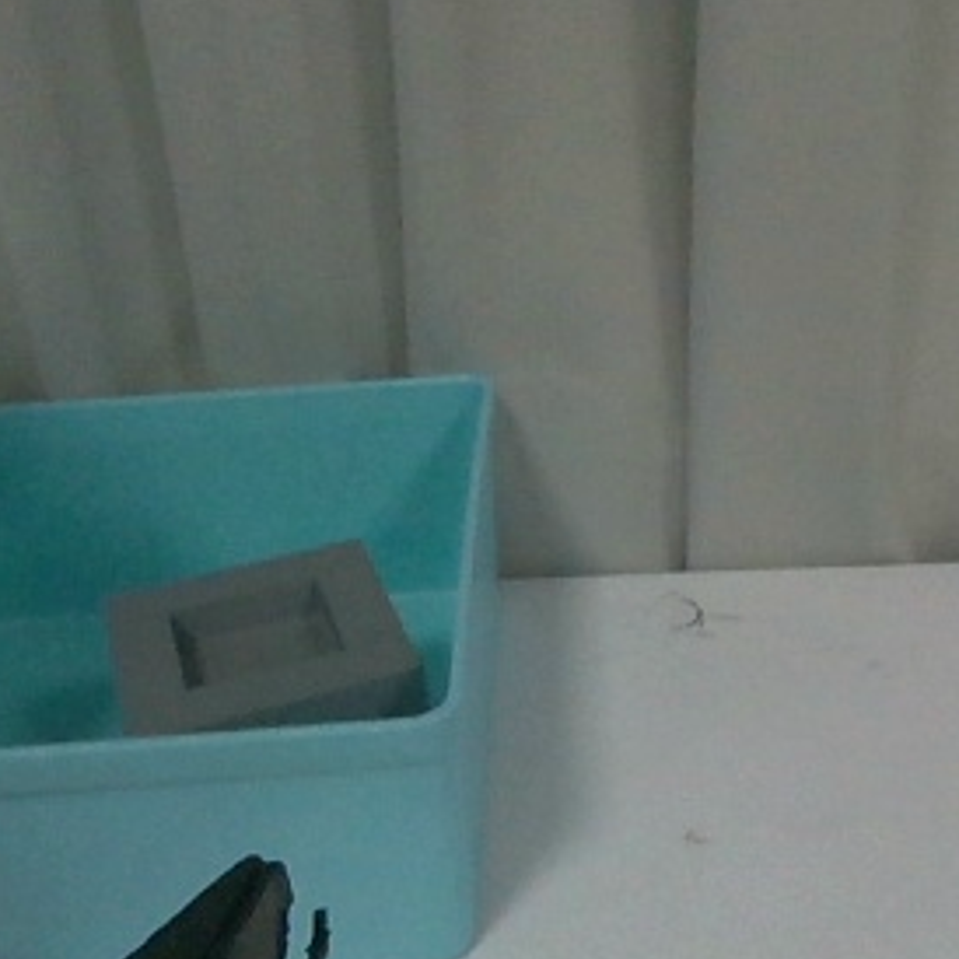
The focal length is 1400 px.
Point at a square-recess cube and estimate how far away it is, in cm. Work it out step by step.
Location: (288, 642)
Opposite edges: (117, 668), (401, 624)
Apparent size = √((401 - 117)² + (668 - 624)²) = 287 px
Real size ≈ 8.9 cm
Distance from the camera = focal length × real size / apparent size = 1400 × 8.9 / 287 = 43.4 cm
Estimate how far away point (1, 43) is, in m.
0.487
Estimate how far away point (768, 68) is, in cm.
49.7
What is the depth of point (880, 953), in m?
0.439
